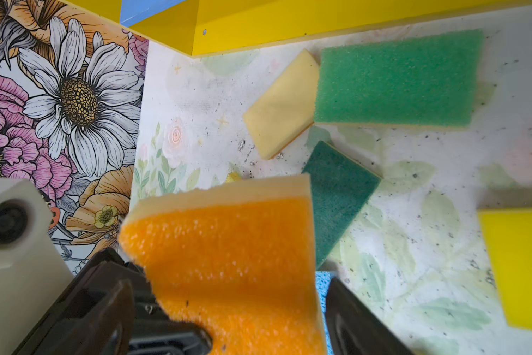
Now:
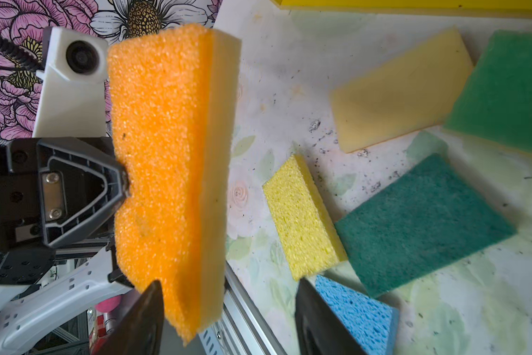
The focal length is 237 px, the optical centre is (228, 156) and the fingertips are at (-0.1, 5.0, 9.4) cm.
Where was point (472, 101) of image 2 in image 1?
[324, 99]
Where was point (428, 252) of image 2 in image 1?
[337, 217]
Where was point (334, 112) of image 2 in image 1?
[249, 130]
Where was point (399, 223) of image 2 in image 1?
[314, 201]
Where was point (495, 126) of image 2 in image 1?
[341, 112]
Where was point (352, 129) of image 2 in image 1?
[264, 139]
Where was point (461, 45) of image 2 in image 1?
[313, 61]
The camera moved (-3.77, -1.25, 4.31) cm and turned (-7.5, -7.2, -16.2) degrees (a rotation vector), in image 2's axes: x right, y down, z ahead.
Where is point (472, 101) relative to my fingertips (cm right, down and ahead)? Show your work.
Same point in image 1: (324, 99)
Lens distortion: small
With the camera's turn undone = (324, 99) rotated by (7.5, 7.2, 16.2) degrees = (383, 97)
Parallax in x = 383 − 472 = -89 px
Pixels from centre = 383 − 228 = 155 px
Depth = (focal length × move right − pixels from centre × move ahead) ÷ parallax = (237 × (-3.77) − 155 × 4.31) ÷ (-89) = (-893.49 − 668.05) ÷ (-89) = -1561.54 ÷ (-89) = 17.5 cm
Right of the camera ≈ 18.0 cm
Down from the camera ≈ -3.8 cm
Offset = (right, down, depth) − fingertips = (18.0, -3.8, 17.5) − (-0.1, 5.0, 9.4) = (18.1, -8.8, 8.1) cm
Is that point where the fingertips would close? no
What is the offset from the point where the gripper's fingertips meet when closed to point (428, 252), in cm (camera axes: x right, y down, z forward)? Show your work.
Same point in image 1: (337, 217)
Lens distortion: small
With the camera's turn undone = (337, 217) rotated by (7.5, 7.2, 16.2) degrees = (352, 221)
Parallax in x = 352 − 428 = -76 px
Pixels from centre = 352 − 228 = 124 px
Depth = (focal length × move right − pixels from centre × move ahead) ÷ parallax = (237 × (-3.77) − 124 × 4.31) ÷ (-76) = (-893.49 − 534.44) ÷ (-76) = -1427.93 ÷ (-76) = 18.8 cm
Right of the camera ≈ 15.9 cm
Down from the camera ≈ 7.1 cm
Offset = (right, down, depth) − fingertips = (15.9, 7.1, 18.8) − (-0.1, 5.0, 9.4) = (16.0, 2.1, 9.4) cm
Is that point where the fingertips would close? no
